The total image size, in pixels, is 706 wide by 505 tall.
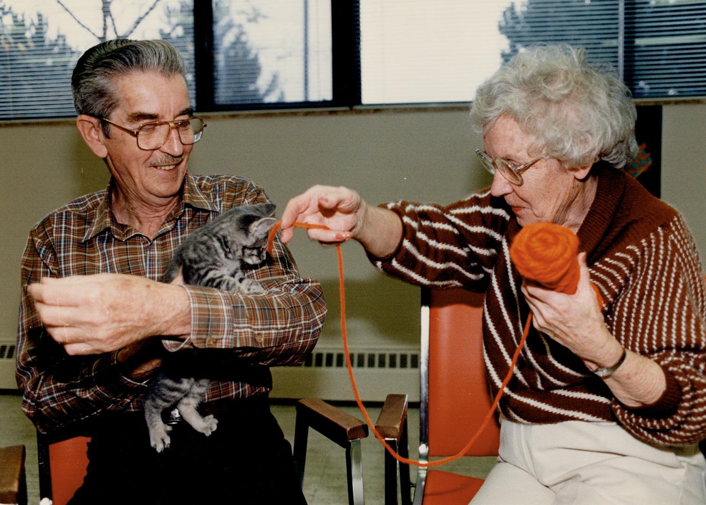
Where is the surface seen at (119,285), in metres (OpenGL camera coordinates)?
(-0.37, -0.05, -0.99)

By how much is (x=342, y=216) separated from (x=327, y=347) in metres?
2.11

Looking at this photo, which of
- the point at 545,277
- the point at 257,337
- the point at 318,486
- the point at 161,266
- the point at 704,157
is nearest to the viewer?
the point at 545,277

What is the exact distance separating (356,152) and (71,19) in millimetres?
1782

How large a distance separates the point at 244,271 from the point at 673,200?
264cm

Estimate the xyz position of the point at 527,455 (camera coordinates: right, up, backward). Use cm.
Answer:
(41, -48, -144)

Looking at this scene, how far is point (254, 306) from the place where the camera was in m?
1.23

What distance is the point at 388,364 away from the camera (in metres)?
3.37

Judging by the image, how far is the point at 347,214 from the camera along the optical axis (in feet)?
4.73

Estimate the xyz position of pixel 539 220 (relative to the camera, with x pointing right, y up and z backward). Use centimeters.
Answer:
(44, 7, -145)

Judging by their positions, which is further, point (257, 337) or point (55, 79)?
point (55, 79)

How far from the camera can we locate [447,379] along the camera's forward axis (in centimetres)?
171

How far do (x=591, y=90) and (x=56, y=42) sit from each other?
3197mm

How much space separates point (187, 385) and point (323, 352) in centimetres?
207

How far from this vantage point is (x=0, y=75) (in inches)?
141

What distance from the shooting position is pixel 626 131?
1.39 metres

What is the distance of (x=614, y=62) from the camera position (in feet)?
10.8

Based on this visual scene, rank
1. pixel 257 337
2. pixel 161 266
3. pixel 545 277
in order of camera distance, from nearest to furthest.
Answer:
1. pixel 545 277
2. pixel 257 337
3. pixel 161 266

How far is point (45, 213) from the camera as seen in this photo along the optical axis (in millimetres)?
3488

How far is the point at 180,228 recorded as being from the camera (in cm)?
149

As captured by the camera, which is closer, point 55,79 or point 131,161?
point 131,161

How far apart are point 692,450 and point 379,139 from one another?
7.61 feet
